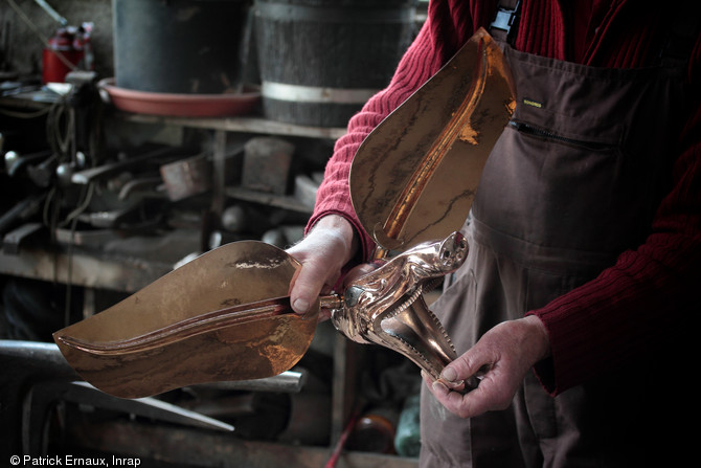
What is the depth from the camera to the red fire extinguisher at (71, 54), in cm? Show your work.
Edges: (62, 27), (62, 82)
Actual span across the line of sight ≈ 23.1 cm
Span in the image = 82 - 27 = 55 px
Focal length ≈ 650 px
Depth = focal length × actual span / span in the image = 650 × 23.1 / 55 = 273.0 cm
